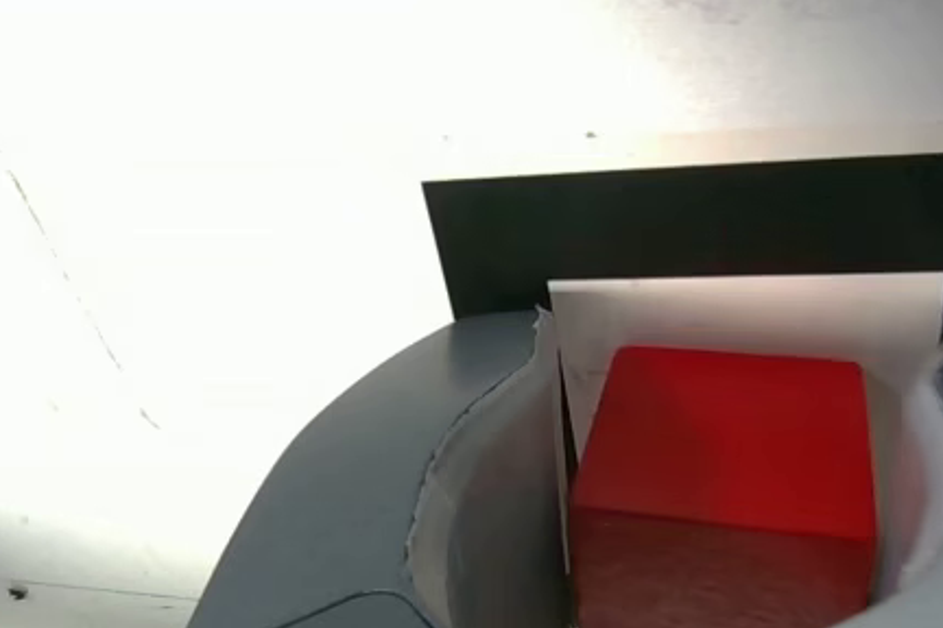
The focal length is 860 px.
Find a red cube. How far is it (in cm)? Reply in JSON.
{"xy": [723, 515], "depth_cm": 11.3}
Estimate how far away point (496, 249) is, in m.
0.140
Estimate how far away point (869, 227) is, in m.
0.124
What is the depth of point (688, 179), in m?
0.126
